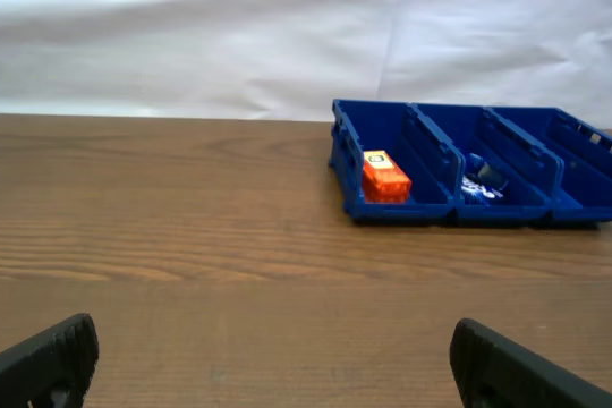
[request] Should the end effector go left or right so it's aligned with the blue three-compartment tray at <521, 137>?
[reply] That's right.
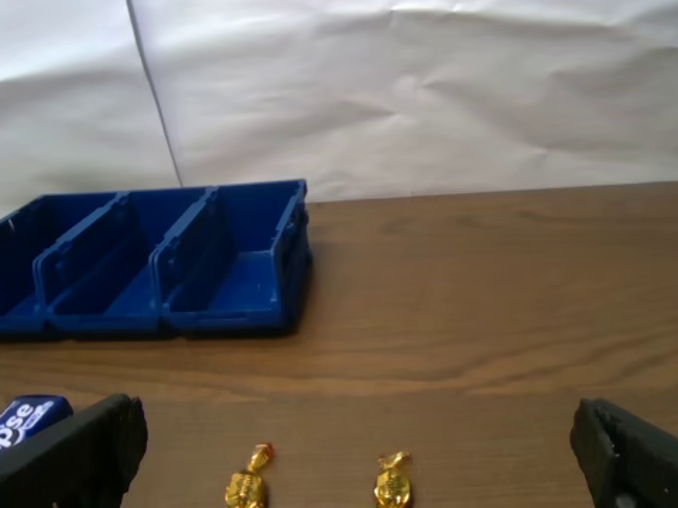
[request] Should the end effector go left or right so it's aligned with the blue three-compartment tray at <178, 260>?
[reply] That's left.
